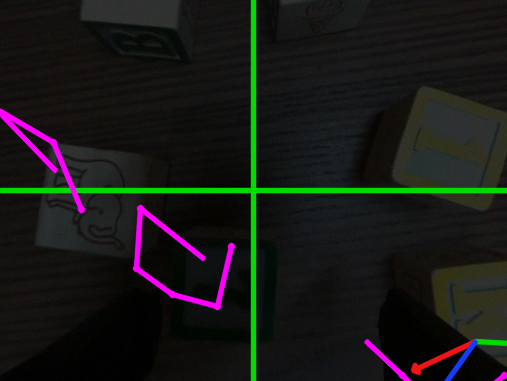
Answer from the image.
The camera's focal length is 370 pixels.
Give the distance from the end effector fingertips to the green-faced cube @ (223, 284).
approximately 1.2 cm
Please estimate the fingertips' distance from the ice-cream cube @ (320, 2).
approximately 9.2 cm
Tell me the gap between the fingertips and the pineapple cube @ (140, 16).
approximately 9.0 cm
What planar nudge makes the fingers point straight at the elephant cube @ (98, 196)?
left 4.5 cm / up 2.1 cm
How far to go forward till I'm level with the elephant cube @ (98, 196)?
approximately 2.2 cm
